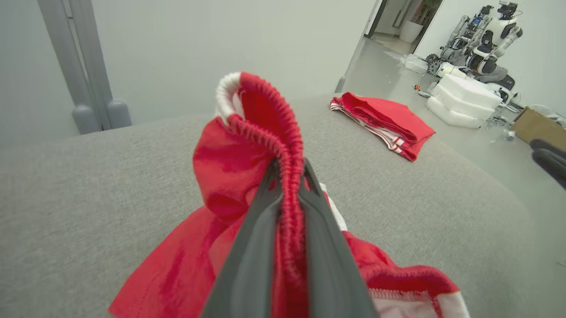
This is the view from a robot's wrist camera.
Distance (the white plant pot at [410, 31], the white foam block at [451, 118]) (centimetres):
371.4
